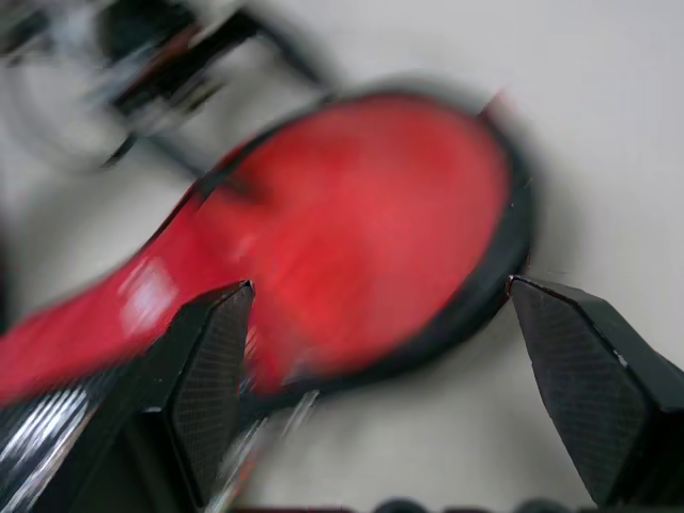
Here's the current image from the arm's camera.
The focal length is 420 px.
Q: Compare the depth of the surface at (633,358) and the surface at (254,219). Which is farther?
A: surface at (254,219)
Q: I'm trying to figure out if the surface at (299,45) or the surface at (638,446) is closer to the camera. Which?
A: surface at (638,446)
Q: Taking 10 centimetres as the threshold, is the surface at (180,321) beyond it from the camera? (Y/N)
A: N.
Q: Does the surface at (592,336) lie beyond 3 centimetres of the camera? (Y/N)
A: Y.
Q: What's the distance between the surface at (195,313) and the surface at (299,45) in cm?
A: 24
